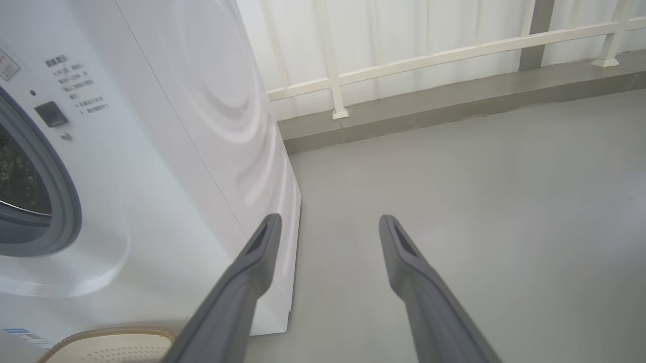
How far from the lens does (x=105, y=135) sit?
220 mm

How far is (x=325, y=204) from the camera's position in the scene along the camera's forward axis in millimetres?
789

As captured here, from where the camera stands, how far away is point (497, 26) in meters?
0.943

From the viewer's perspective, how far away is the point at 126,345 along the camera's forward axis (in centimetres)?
43.2

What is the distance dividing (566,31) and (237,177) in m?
1.372

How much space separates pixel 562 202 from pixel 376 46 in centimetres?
86.0

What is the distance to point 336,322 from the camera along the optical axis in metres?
0.492

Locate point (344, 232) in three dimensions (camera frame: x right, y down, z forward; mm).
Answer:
(63, 83, 679)

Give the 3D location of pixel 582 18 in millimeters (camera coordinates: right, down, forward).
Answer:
(1011, -712, 880)

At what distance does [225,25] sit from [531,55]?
1337mm

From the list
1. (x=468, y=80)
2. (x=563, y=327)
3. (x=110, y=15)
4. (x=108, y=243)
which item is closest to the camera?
(x=110, y=15)

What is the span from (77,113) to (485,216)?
748 mm

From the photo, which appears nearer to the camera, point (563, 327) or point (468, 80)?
point (563, 327)

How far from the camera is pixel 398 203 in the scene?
2.358 ft

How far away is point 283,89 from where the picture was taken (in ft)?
3.576

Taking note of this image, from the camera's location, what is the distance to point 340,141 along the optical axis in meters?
1.087

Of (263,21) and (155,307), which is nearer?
(155,307)

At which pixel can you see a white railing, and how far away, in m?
[429, 56], 1.001 m
